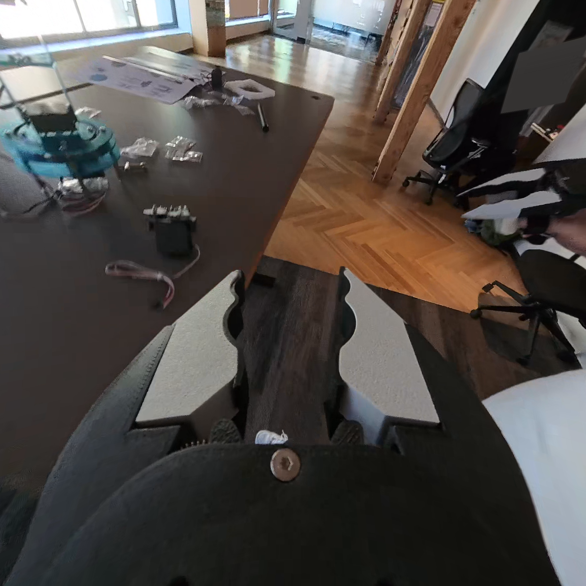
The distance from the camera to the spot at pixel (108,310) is 26.2 cm.
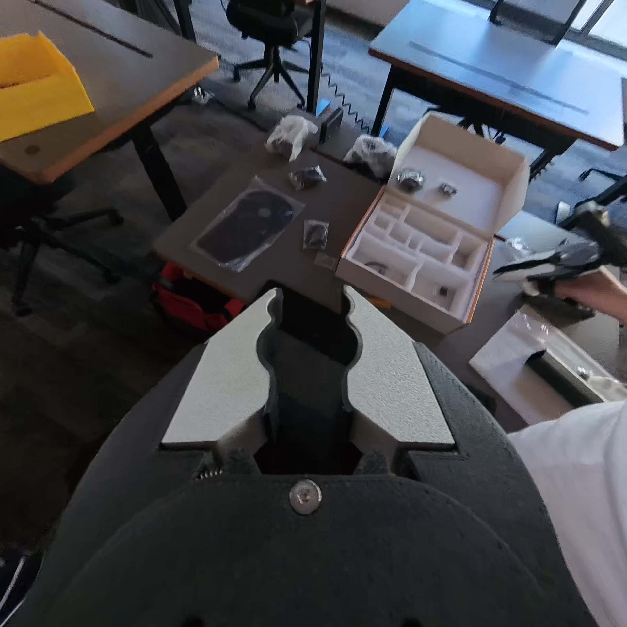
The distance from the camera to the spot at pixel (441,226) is 72.9 cm.
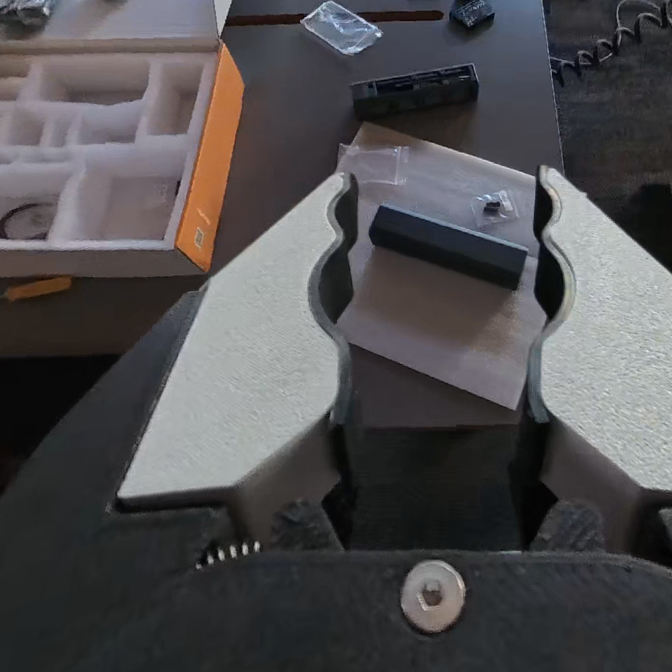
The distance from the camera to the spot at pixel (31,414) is 66.8 cm.
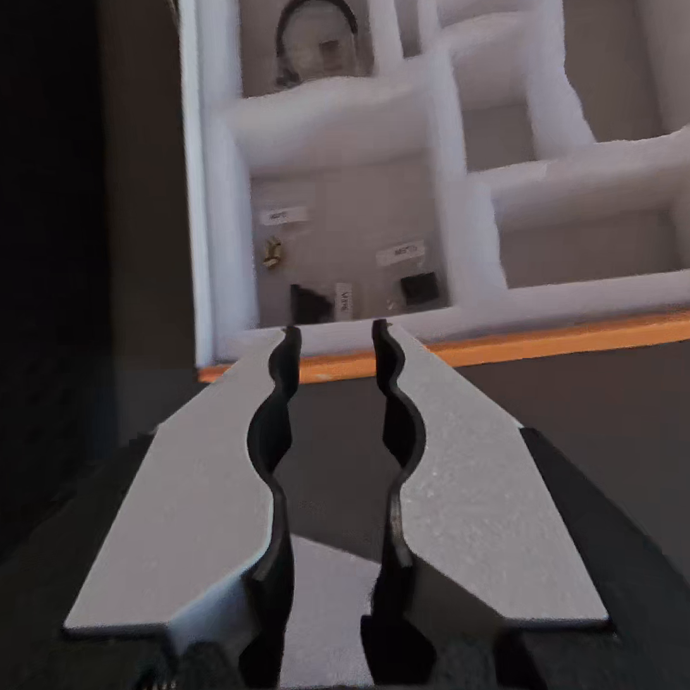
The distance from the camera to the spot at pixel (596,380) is 30.3 cm.
